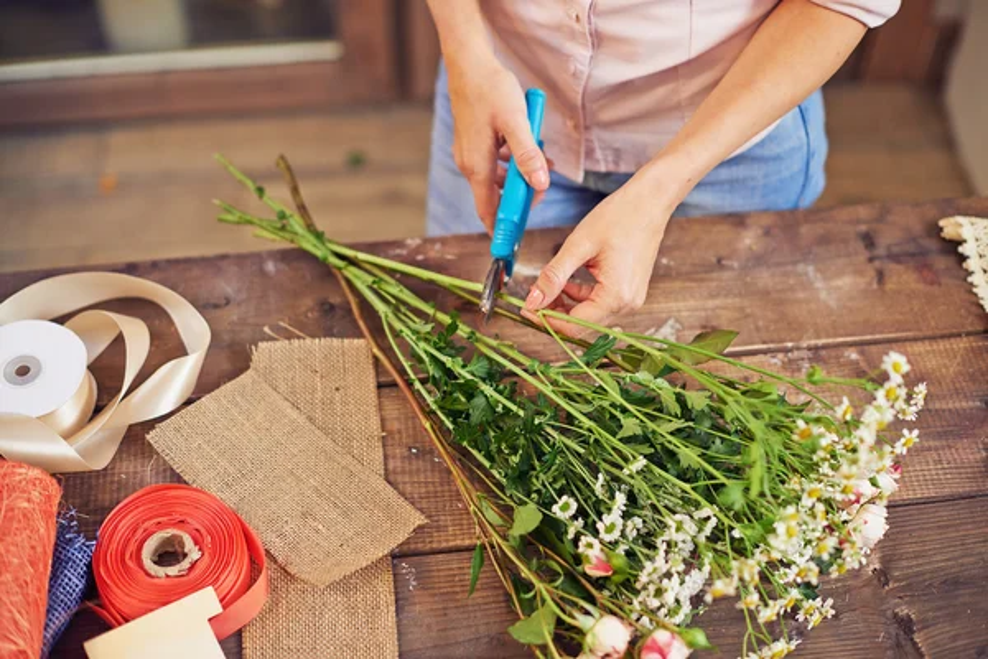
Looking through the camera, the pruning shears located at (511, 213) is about 1.06 metres away.
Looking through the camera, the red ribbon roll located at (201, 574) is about 0.95 metres away.
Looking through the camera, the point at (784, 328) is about 1.11 metres away.
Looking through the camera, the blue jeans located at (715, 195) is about 1.26 metres away.
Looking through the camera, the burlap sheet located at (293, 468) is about 1.03 metres away.
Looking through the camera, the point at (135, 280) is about 1.11 metres away.
